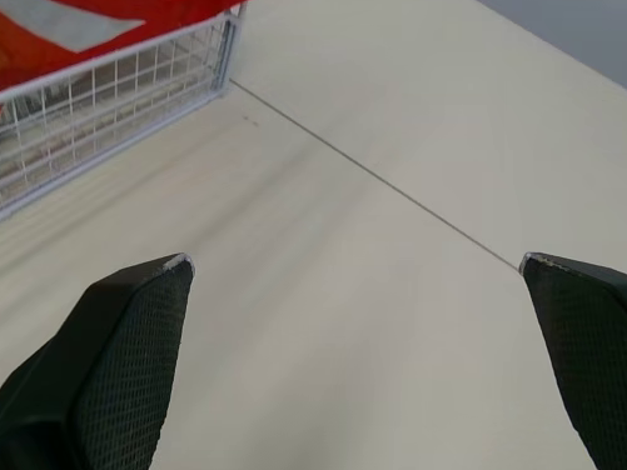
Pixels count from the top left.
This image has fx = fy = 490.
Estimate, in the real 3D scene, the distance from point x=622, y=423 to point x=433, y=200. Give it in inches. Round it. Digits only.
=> 11
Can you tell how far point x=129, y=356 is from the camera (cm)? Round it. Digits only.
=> 7
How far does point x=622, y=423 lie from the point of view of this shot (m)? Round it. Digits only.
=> 0.07
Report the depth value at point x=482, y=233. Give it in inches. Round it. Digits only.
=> 13
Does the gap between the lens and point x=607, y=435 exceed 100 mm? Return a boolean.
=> false
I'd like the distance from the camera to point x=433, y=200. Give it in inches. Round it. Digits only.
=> 14
